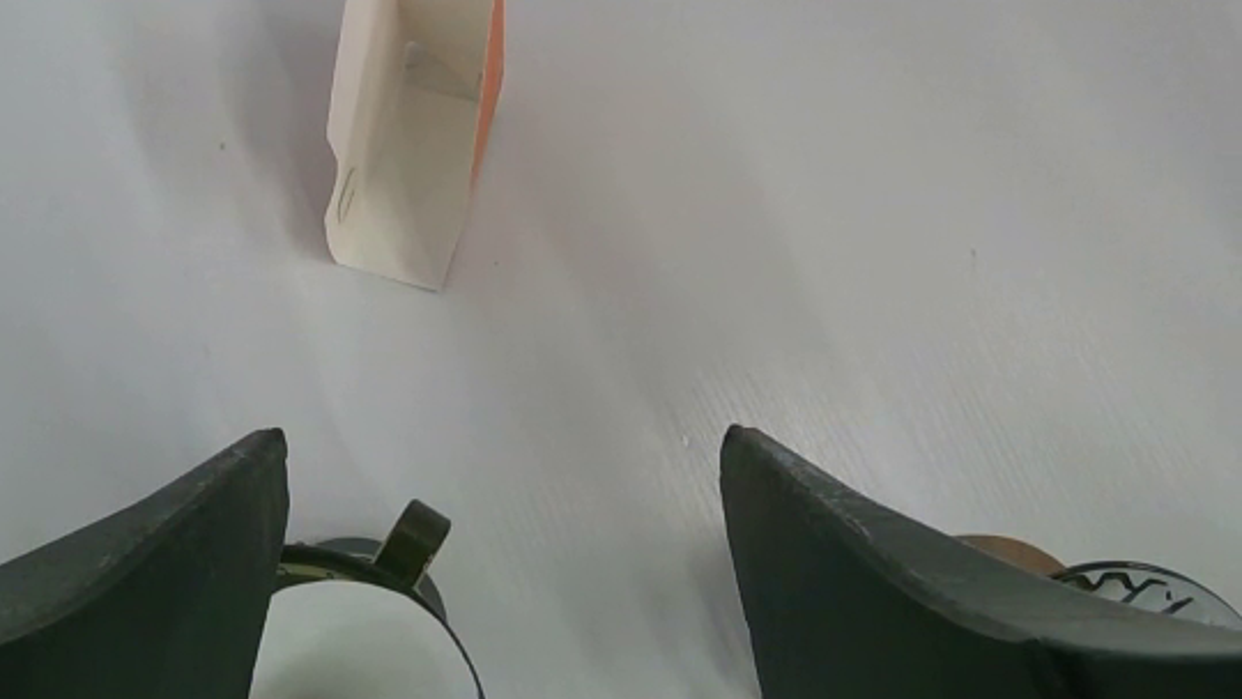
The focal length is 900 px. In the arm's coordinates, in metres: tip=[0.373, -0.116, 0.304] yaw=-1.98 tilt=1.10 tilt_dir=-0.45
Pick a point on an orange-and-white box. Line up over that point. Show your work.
Orange-and-white box: pixel (417, 79)
Where the gripper would land: (463, 504)
Offset right in the picture ≈ -0.025 m
Offset up in the picture ≈ 0.215 m
Picture right, in the arm's axes = (cos(yaw), sin(yaw)) = (cos(-1.98), sin(-1.98)) = (-0.398, -0.917)
Picture up, in the arm's axes = (-sin(yaw), cos(yaw)) = (0.917, -0.398)
Move = offset right × picture right + offset up × picture up = -0.025 × (-0.398, -0.917) + 0.215 × (0.917, -0.398) = (0.207, -0.063) m
New position = tip + move = (0.373, -0.116) + (0.207, -0.063) = (0.580, -0.179) m
Distance to move = √(0.207² + (-0.063)²) = 0.216 m
Lined up to begin with (within 0.02 m)? 0.216 ≥ 0.02, so no
